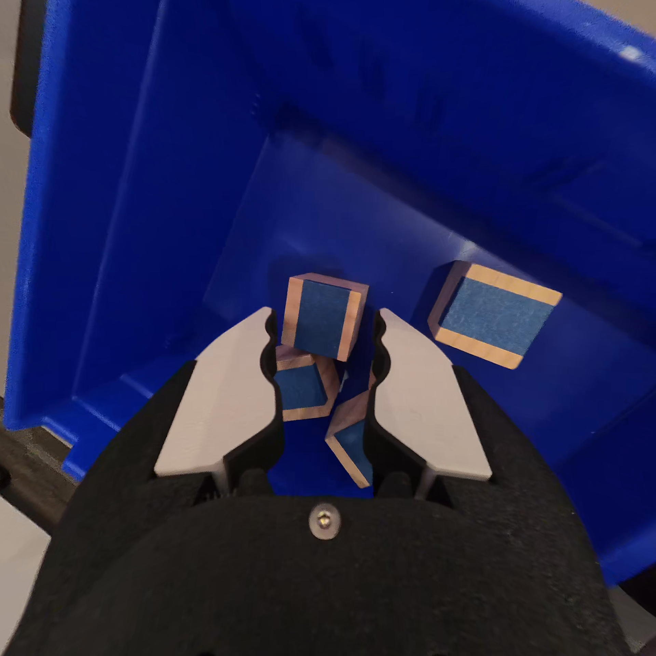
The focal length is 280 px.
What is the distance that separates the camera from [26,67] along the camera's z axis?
19.1 cm

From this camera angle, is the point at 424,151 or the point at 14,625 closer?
the point at 424,151

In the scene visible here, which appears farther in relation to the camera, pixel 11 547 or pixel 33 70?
pixel 11 547

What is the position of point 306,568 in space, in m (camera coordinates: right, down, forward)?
(-0.003, 0.038, 0.044)

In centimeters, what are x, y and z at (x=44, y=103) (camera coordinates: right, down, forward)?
(-8.5, -6.7, 8.3)

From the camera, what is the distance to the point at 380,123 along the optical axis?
121mm

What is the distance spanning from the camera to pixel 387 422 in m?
0.072

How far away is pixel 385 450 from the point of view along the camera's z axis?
0.230 feet

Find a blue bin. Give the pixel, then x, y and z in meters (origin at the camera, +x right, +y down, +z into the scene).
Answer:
(142,213), at (-0.085, -0.053, 0.126)

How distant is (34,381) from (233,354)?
11.0 centimetres

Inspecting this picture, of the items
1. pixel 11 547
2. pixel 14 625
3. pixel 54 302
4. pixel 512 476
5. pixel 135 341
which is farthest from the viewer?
pixel 11 547

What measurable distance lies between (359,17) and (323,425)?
210 millimetres

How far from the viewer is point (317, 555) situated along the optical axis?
0.148ft

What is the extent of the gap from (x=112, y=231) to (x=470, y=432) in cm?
15.5

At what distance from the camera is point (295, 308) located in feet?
0.481

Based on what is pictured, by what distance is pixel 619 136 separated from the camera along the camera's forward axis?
0.066 m

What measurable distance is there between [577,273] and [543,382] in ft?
0.211

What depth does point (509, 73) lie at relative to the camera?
6.7 centimetres
